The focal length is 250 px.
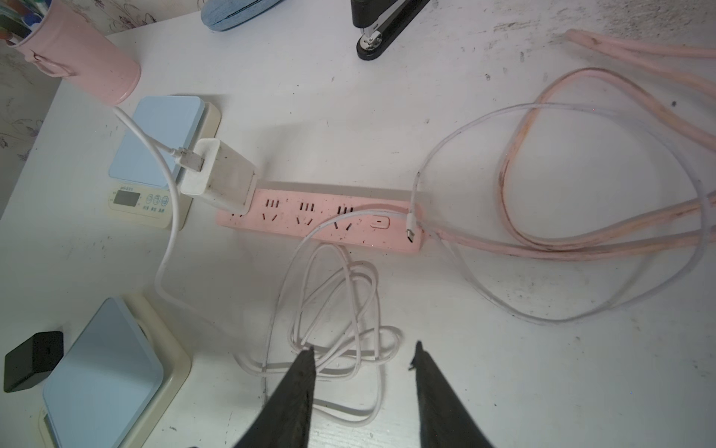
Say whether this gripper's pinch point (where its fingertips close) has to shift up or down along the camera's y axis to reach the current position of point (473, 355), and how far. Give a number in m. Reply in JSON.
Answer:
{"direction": "down", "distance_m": 0.054}

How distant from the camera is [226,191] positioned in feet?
0.803

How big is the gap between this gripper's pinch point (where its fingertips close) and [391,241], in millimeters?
138

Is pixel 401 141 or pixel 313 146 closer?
pixel 401 141

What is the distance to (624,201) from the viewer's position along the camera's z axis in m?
0.212

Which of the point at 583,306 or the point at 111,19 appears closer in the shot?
the point at 583,306

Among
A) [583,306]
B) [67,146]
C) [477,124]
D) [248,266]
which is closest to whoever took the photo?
[583,306]

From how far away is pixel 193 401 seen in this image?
10.49 inches

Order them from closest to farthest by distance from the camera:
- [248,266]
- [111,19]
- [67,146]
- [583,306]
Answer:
[583,306]
[248,266]
[67,146]
[111,19]

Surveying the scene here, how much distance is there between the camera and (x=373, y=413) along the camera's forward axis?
0.718 ft

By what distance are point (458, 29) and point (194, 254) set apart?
0.414m

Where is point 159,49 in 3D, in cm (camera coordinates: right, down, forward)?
(-36.8, -29.5, 45.9)

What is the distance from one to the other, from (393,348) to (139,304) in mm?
303

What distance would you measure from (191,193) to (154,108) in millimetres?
230

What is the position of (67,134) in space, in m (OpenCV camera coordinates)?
(-0.543, -0.151, 0.464)

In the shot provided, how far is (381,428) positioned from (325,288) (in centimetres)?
12.3

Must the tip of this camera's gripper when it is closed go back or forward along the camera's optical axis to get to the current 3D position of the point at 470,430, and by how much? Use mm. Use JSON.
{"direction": "back", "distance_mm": 34}

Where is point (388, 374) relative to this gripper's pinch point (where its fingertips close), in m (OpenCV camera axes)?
(0.025, 0.076, 0.129)

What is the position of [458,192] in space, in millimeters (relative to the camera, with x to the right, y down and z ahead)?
(97, -28, 249)

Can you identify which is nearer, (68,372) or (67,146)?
(68,372)

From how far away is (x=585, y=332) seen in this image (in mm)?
196

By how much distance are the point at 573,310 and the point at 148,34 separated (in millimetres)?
756

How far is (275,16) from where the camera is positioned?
15.62 inches

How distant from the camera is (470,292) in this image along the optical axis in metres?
0.224

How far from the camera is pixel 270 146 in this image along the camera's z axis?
1.080 ft

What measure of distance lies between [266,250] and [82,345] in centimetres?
22.5

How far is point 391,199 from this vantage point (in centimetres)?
26.1
